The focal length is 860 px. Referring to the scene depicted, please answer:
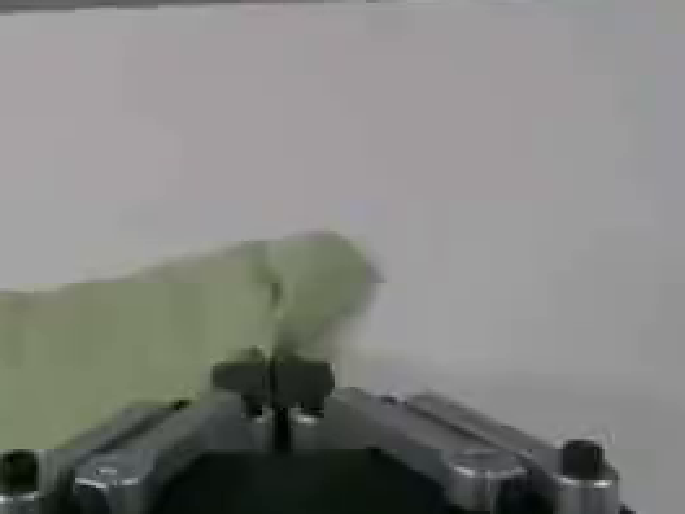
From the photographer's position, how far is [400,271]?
0.851 ft

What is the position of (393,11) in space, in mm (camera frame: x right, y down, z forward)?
(22, -108, 378)

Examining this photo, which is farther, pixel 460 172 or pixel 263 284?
pixel 460 172

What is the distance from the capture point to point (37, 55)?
1.174 ft

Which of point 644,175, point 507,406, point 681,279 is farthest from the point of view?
point 644,175

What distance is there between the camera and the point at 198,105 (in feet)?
1.07

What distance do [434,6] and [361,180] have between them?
129 millimetres

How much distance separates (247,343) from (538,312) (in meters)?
0.08

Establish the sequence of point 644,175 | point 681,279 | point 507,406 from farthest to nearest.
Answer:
point 644,175 → point 681,279 → point 507,406

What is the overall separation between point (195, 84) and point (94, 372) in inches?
5.83

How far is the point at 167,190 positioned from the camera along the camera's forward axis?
0.29 metres

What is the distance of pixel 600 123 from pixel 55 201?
194mm

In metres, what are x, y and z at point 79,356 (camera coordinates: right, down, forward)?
(-0.073, 0.028, 0.234)

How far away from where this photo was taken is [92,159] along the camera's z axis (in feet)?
0.99

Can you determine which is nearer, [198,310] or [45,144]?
[198,310]

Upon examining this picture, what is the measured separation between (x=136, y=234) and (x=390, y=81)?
124mm

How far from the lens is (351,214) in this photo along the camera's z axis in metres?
0.28

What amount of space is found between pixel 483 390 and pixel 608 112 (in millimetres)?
139

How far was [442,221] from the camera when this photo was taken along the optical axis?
27.6 centimetres

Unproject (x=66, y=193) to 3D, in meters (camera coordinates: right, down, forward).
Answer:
(-0.096, -0.022, 0.288)

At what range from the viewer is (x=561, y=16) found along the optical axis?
1.219ft

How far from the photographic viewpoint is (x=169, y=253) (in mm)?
265

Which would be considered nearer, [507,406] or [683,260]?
[507,406]
